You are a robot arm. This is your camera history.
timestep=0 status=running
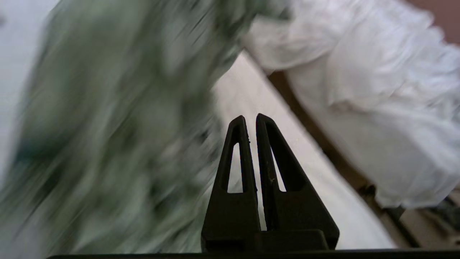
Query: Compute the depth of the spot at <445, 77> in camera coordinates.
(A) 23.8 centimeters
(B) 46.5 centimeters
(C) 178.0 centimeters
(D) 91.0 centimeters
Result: D
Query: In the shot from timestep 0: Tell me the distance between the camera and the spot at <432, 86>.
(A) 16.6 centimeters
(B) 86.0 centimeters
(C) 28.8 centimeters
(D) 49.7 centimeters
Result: B
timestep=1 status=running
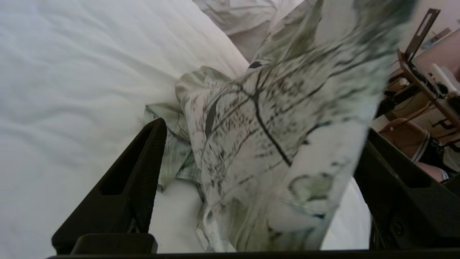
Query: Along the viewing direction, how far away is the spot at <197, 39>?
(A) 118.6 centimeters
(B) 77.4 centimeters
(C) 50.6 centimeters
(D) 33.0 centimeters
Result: C
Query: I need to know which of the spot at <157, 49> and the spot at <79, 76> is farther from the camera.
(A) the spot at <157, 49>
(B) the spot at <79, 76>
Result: A
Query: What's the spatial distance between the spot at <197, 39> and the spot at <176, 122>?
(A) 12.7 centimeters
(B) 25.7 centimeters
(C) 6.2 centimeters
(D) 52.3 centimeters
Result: B
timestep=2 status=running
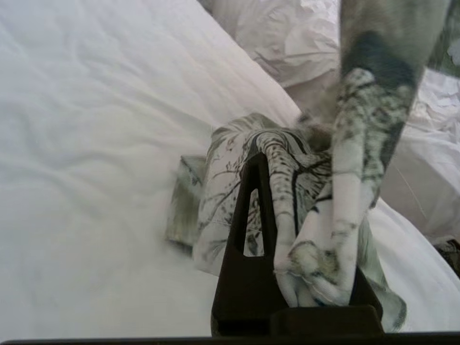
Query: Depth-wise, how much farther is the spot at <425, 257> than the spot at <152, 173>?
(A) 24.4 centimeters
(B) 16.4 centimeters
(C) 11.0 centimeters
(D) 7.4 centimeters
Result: C
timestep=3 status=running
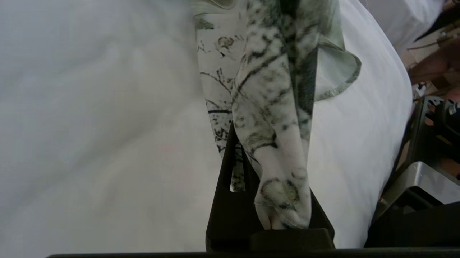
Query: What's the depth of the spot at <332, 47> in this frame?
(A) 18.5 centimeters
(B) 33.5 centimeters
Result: B
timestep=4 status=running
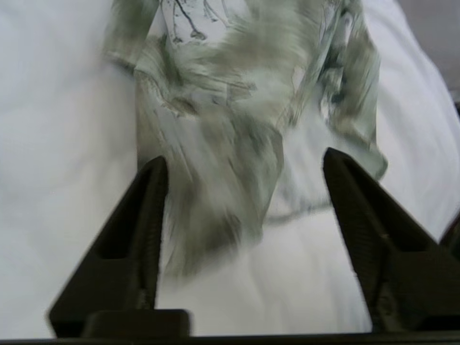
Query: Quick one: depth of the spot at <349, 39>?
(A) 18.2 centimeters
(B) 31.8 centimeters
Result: B
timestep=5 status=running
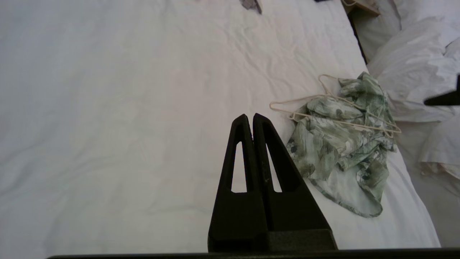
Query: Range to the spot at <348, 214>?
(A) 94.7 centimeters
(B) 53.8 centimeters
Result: B
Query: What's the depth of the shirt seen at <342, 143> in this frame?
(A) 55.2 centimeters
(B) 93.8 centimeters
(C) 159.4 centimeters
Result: A
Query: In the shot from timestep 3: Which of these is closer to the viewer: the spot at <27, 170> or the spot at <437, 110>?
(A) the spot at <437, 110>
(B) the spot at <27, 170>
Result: B
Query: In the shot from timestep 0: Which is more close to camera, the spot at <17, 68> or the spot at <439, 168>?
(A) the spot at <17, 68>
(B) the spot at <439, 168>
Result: A
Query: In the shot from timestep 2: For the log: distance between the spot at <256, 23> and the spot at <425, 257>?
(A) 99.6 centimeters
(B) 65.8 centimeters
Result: A
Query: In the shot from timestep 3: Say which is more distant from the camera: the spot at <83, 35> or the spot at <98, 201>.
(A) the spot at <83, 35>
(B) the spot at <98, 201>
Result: A
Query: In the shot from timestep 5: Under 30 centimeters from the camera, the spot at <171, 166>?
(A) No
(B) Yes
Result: A
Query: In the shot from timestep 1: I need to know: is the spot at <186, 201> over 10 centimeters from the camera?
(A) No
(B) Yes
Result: B
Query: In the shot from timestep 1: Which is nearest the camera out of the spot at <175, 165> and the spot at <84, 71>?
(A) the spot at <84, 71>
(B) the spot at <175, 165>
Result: B
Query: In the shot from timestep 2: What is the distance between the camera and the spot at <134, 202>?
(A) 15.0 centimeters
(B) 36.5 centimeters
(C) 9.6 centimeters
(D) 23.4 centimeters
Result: B
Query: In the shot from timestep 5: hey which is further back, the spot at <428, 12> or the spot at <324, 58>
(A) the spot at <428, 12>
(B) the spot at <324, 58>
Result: A
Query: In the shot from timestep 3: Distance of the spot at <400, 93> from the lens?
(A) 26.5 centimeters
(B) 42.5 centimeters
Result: B
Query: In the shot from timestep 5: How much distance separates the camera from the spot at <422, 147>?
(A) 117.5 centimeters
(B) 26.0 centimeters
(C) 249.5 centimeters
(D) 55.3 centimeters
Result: A
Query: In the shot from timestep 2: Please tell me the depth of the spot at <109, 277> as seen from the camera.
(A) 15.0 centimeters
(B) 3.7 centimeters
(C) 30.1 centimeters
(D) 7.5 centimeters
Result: C
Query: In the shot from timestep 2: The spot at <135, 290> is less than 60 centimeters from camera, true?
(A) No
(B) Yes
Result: B
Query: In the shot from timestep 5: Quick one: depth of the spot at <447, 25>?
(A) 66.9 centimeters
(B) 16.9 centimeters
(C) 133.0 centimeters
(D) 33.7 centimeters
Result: C
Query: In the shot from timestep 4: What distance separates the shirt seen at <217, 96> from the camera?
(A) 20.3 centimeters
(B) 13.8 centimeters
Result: A
